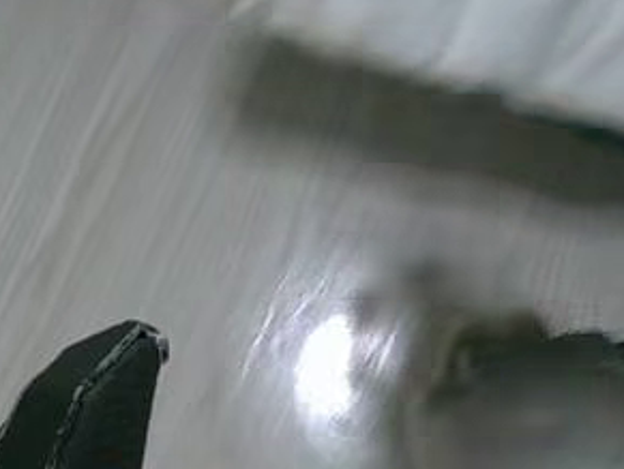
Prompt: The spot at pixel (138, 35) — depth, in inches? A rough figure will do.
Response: The depth is 23 in.

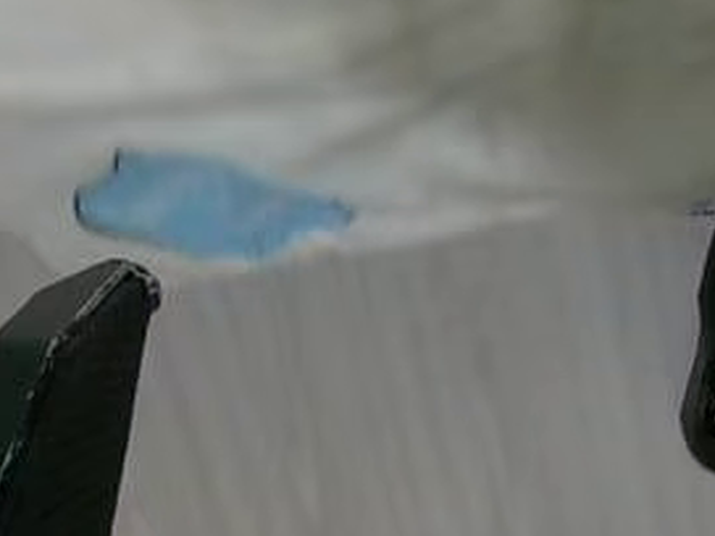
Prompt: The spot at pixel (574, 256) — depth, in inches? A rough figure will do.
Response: The depth is 26 in.

